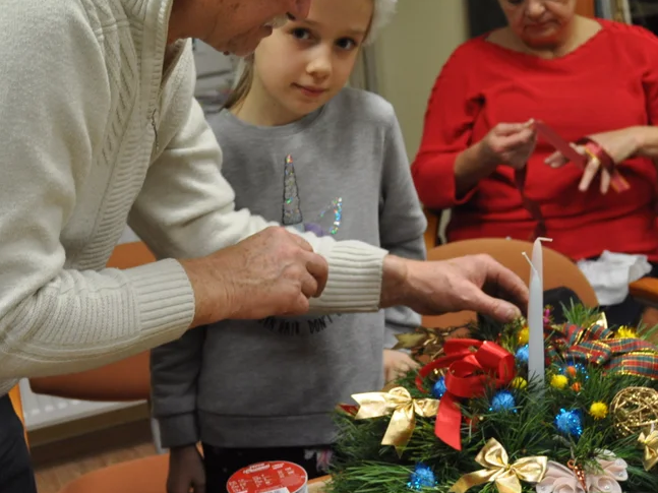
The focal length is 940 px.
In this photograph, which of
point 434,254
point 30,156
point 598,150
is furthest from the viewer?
point 598,150

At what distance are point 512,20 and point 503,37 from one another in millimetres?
87

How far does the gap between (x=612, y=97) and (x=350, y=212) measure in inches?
47.1

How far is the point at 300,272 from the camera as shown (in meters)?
1.07

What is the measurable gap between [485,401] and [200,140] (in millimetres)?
528

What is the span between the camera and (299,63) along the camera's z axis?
1372 millimetres

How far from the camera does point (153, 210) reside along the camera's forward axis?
1.28 m

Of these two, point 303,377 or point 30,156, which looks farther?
point 303,377

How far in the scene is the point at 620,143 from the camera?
2271 millimetres

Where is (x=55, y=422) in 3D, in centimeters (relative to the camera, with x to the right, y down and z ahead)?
(-91, 58, 307)

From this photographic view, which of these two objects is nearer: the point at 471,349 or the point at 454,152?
the point at 471,349

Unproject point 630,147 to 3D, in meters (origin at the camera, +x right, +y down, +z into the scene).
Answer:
(0.71, -0.23, 2.27)

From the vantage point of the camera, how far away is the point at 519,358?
1.07 meters

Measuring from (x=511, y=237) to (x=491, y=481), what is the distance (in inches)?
60.7

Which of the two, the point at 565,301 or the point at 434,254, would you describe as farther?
the point at 434,254

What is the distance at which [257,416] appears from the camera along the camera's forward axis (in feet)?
4.62

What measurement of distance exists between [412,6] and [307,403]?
2.21 meters

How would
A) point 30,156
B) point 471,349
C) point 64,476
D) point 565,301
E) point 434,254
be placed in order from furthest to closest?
1. point 64,476
2. point 434,254
3. point 565,301
4. point 471,349
5. point 30,156

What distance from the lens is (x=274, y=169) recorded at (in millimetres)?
1444

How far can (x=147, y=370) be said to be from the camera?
6.54ft

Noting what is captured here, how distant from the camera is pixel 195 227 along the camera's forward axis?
1275 millimetres

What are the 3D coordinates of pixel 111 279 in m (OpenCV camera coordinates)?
(-0.23, 0.03, 0.98)

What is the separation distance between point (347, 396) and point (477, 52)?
1368 mm
